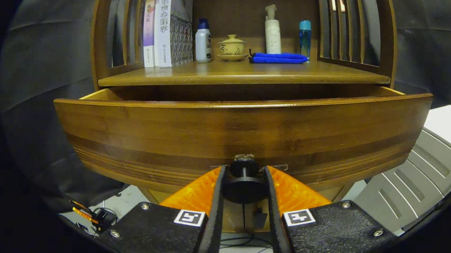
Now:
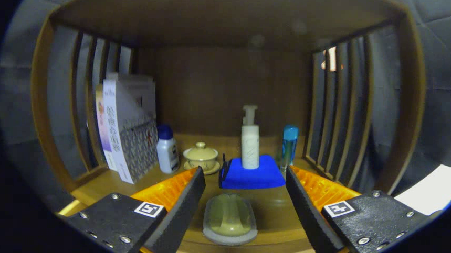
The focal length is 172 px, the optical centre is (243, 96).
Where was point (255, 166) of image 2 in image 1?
[278, 52]
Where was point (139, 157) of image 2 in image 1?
[179, 45]
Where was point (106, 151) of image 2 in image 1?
[147, 46]
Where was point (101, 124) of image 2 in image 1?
[147, 22]
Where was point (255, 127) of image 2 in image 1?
[276, 21]
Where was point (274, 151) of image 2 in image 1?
[292, 49]
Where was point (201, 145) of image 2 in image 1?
[232, 36]
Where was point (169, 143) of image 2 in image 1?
[206, 31]
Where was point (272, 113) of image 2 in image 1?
[288, 20]
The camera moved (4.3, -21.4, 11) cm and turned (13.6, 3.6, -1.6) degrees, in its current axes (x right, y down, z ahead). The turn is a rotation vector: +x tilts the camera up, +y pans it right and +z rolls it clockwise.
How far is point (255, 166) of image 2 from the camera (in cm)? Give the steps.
Match in image 1: (278, 52)
Lens distortion: too large to triangulate
Depth by eye: about 38.7 cm
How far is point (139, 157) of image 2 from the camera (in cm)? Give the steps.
Match in image 1: (179, 45)
Lens distortion: too large to triangulate
Depth by eye: about 30.5 cm
